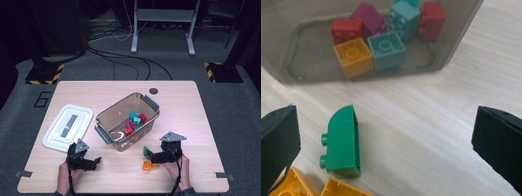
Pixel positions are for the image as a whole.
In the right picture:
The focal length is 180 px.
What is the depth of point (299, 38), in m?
0.14
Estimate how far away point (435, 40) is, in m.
0.15
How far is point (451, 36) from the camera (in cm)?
15.0
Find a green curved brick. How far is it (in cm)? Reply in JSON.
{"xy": [343, 143], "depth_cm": 12.4}
